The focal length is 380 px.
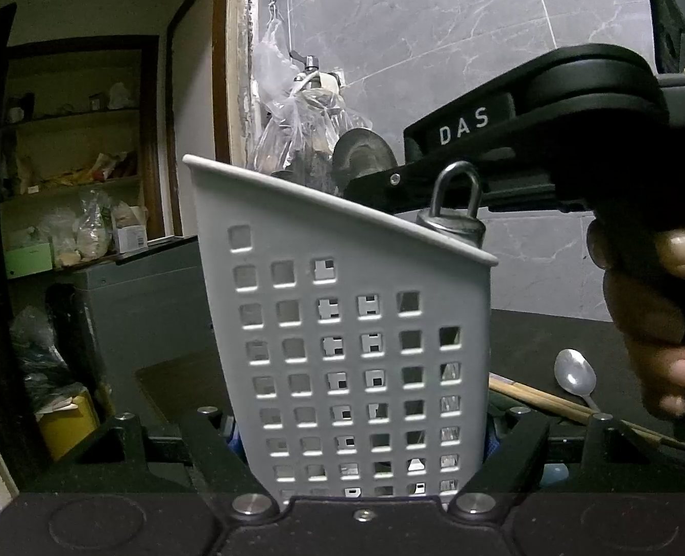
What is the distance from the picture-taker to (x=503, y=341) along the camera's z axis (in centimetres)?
41.8

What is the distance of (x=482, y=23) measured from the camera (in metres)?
0.481

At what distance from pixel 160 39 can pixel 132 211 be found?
3.175 feet

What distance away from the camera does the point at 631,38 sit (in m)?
0.320

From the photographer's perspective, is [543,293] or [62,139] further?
[62,139]

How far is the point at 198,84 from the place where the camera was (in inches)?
53.08

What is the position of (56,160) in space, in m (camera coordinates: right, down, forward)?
(-1.397, -0.594, 1.425)

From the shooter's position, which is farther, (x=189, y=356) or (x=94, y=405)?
(x=94, y=405)

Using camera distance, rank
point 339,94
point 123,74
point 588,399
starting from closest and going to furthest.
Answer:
point 588,399, point 339,94, point 123,74

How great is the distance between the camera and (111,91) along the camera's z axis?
61.43 inches

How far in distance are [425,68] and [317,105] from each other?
196 millimetres

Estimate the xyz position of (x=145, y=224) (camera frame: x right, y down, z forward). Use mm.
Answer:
(-979, -279, 1721)

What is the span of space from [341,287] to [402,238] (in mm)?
17

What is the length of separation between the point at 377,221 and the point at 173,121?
1913mm

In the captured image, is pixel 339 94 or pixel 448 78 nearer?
pixel 448 78

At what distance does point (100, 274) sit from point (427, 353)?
3.496 ft

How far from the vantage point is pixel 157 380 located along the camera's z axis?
40.8 cm

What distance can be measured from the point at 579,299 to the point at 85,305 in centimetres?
119.6

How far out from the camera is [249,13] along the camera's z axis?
2.547ft

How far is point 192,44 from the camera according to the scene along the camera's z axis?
1.369 m

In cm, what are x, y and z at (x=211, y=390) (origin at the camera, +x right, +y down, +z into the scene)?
(-13.8, 11.4, 37.1)

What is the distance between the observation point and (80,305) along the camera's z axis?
1.017m

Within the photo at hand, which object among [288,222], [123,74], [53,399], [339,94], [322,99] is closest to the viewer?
[288,222]
